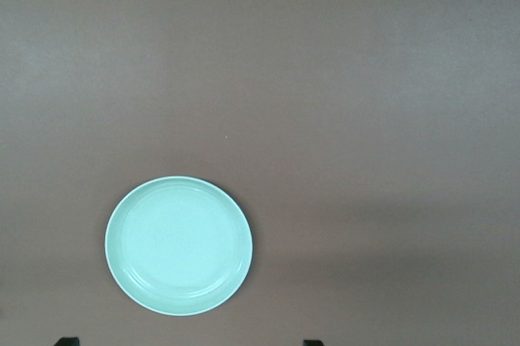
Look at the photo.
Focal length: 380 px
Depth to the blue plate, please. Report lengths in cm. About 52.8cm.
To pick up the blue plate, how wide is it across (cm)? About 19.9cm.
